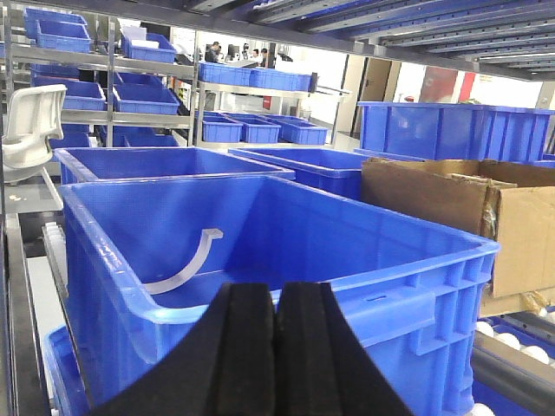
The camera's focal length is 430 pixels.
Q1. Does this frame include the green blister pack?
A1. no

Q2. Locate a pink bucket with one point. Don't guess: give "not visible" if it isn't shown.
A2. not visible

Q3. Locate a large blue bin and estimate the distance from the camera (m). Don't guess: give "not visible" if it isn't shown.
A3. 348,280, 0.296 m

